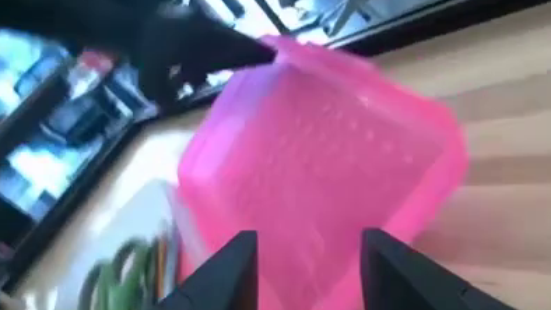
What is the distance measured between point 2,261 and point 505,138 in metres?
0.674

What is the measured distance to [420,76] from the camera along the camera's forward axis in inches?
12.72

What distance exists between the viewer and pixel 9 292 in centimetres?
59.4

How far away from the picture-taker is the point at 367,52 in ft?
1.263

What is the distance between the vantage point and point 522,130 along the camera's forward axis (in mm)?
231

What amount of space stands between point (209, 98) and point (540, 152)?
16.97 inches

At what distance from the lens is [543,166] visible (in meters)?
0.208

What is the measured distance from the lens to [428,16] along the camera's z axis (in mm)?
339

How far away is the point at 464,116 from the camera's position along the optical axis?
0.870 ft

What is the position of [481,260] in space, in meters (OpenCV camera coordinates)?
(0.088, 0.045, 0.195)

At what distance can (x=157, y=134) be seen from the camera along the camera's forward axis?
666mm

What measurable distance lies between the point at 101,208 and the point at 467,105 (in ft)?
1.592

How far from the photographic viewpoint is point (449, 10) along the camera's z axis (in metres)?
0.327

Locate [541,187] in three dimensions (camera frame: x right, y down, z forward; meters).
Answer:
(0.117, 0.015, 0.201)

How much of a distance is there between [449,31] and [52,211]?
23.61 inches

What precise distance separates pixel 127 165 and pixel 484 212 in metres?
0.547

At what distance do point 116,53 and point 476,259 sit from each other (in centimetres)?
24.8

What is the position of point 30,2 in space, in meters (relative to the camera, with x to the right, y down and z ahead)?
(-0.153, -0.095, 0.282)
